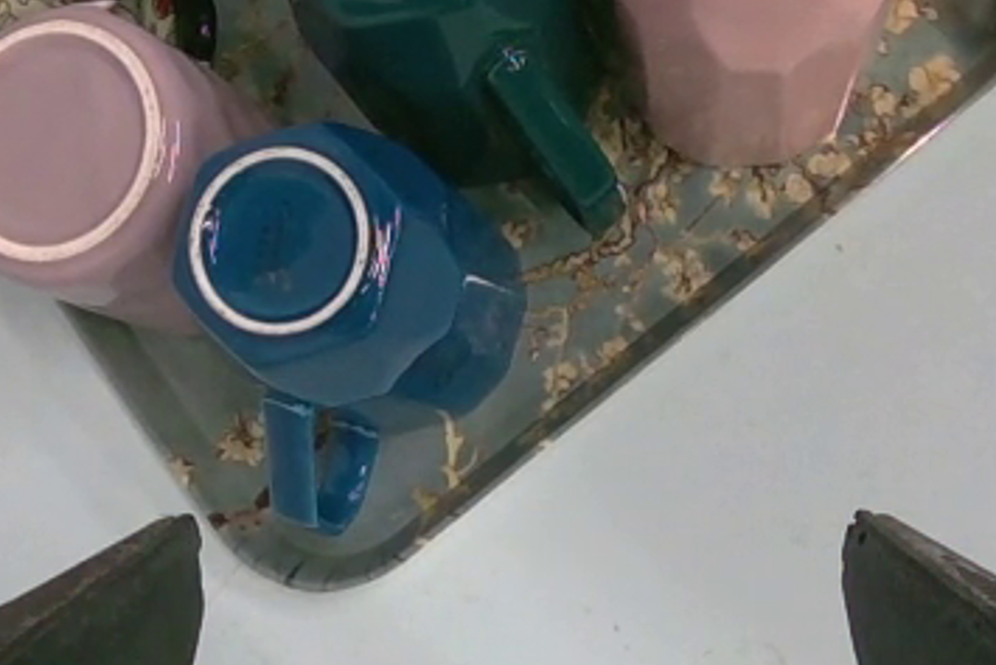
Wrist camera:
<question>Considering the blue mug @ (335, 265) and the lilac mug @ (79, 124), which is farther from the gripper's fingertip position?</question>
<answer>the lilac mug</answer>
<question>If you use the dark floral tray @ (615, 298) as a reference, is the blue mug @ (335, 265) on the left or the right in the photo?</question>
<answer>left</answer>
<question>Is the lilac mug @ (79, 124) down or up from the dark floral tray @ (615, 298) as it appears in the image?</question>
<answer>up</answer>
